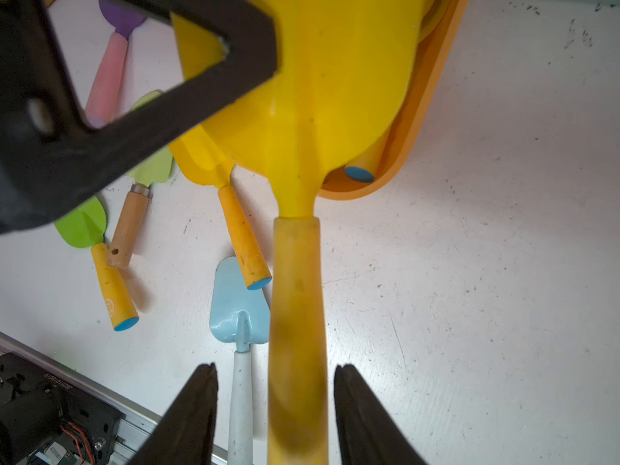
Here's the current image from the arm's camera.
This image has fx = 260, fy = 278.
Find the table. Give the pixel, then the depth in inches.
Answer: (485, 281), 10.1 inches
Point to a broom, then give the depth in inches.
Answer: No broom visible.
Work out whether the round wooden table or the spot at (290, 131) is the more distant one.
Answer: Not visible.
